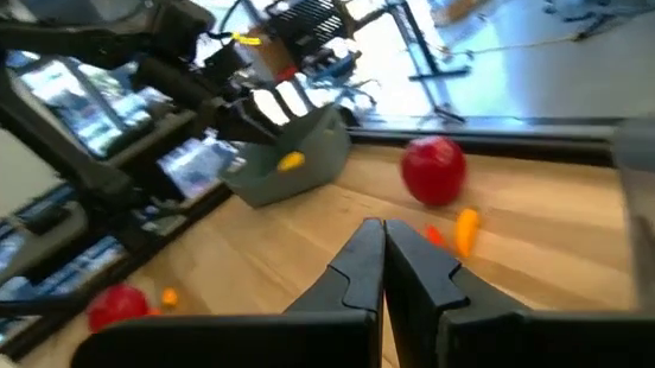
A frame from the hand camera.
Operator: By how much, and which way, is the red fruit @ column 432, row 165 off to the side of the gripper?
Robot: 2.6 in to the right
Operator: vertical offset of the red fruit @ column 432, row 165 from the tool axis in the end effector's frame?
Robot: 2.8 in down
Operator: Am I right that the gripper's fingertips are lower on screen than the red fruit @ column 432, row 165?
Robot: yes
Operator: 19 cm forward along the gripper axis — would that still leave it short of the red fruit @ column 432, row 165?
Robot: yes
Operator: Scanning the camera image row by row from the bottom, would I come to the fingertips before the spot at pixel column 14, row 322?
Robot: no
